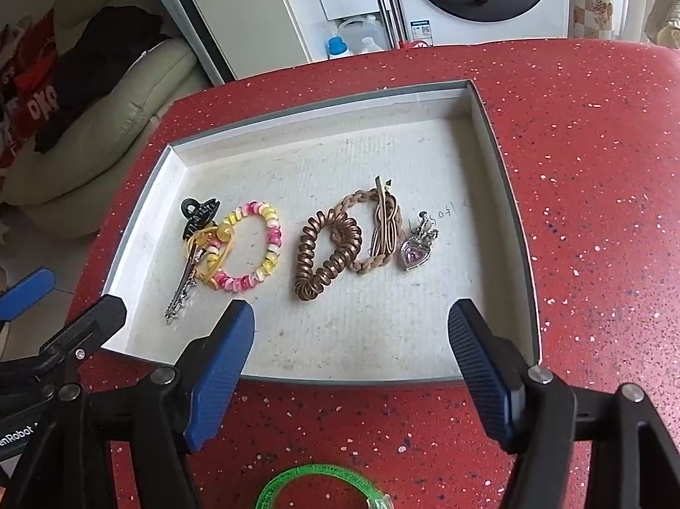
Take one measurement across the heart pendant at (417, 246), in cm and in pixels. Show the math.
True size ≈ 3.5 cm
Endpoints: (404, 269), (433, 220)
Size in the image = √((433 - 404)² + (269 - 220)²) = 57 px
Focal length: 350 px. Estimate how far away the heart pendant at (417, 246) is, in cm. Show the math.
Distance = focal length × true size / size in the image = 350 × 3.5 / 57 = 21.5 cm
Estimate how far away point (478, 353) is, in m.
0.09
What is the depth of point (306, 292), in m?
0.20
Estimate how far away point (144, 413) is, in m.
0.06
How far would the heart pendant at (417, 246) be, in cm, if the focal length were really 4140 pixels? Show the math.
Distance = focal length × true size / size in the image = 4140 × 3.5 / 57 = 254.2 cm
